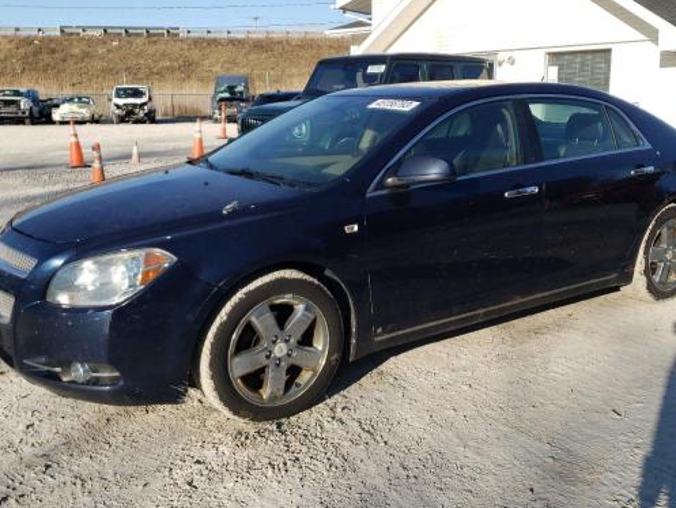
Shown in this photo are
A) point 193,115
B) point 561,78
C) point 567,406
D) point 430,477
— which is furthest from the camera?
point 193,115

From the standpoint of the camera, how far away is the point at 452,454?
306 centimetres

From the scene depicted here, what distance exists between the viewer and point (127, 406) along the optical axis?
3.38 meters

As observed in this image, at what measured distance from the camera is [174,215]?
322 cm

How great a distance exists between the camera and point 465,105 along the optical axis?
3.98 m

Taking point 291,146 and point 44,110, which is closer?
point 291,146

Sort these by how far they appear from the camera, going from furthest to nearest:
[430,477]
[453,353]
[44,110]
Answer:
[44,110] > [453,353] > [430,477]

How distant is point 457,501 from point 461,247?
59.3 inches

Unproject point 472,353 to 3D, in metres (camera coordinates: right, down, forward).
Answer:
(0.84, 0.62, 4.14)

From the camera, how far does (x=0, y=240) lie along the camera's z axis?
3464 millimetres

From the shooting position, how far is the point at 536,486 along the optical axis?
2.81 metres

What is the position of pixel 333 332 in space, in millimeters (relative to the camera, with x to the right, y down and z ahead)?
(-20, 402, 3412)

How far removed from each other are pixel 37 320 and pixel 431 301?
2.01m

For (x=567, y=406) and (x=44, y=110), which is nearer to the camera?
(x=567, y=406)

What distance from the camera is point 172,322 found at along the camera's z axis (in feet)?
9.82

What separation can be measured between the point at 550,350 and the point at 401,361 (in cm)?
95

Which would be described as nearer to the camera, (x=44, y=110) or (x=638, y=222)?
(x=638, y=222)

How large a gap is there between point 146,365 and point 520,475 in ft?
5.61

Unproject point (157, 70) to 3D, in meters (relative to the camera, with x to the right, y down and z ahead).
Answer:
(-16.10, -16.36, 59.14)

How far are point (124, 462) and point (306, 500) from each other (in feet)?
2.88

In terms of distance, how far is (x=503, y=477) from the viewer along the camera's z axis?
113 inches

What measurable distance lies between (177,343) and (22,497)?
0.86 m

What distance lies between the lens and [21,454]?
3093 millimetres
